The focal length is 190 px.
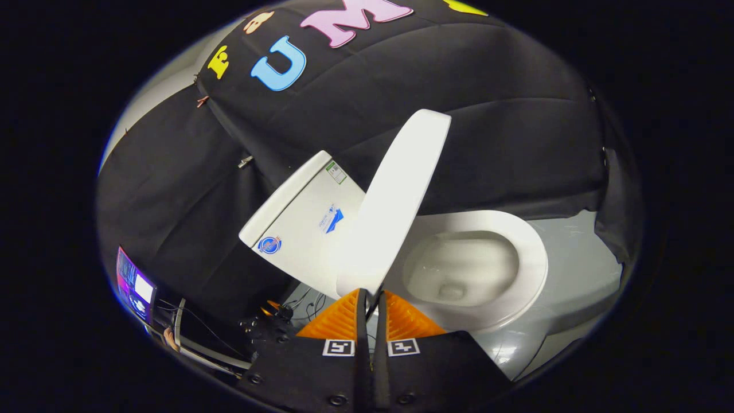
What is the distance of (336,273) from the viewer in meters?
0.48

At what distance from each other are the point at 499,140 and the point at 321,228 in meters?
0.62

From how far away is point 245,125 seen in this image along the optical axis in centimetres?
92.1

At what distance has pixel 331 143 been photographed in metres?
0.80

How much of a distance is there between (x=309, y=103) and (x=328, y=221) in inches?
24.69

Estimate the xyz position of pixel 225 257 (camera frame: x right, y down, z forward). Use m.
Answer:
(-0.913, 0.312, 0.879)

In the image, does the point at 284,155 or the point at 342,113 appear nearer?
the point at 342,113

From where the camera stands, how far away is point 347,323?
0.09 meters

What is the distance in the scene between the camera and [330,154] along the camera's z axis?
2.838ft

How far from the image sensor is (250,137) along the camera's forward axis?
38.71 inches

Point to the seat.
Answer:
(530, 258)

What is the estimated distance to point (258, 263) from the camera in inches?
41.36

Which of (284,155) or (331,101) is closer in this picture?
(331,101)

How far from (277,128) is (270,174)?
396 millimetres

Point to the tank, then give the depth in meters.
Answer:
(304, 223), 0.430 meters

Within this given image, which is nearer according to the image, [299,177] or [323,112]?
[299,177]

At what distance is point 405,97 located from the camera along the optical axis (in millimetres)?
490

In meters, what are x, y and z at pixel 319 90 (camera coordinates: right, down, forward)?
(-0.213, -0.575, 0.584)

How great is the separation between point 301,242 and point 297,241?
0.01 metres
